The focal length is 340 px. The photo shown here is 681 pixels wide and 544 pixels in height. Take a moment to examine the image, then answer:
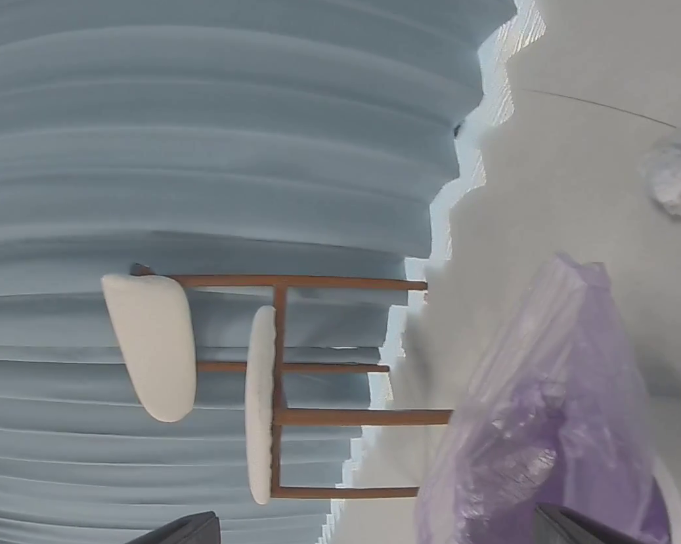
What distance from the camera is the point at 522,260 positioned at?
56.5 cm

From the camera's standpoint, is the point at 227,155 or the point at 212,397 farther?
the point at 212,397

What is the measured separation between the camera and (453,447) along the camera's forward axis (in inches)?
11.11

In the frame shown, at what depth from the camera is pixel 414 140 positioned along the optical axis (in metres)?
0.725

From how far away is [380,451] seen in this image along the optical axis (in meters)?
1.067

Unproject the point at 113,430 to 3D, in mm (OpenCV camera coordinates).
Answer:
(-801, 495, 978)

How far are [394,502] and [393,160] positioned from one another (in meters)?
0.985

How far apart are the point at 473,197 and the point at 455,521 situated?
662 millimetres

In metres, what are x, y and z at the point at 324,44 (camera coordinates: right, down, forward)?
(-0.037, -0.407, 0.573)

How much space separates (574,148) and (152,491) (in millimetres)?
1831

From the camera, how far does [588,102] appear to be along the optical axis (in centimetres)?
44.4

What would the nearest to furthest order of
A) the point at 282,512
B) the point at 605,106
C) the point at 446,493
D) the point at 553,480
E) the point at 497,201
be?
the point at 553,480 → the point at 446,493 → the point at 605,106 → the point at 497,201 → the point at 282,512

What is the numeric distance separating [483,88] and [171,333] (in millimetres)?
894

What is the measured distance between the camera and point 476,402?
276 mm

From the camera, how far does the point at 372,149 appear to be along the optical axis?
2.255ft

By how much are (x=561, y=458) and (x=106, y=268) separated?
916mm

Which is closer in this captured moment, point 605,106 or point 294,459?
point 605,106

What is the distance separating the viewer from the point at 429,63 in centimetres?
62.8

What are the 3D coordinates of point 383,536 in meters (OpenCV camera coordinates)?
(0.133, 0.918, 0.958)

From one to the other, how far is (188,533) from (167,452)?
4.397 ft

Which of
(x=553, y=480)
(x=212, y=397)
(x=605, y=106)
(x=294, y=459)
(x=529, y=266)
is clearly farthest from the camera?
(x=294, y=459)

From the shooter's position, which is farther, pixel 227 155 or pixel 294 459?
pixel 294 459

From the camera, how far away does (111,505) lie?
1.215 metres
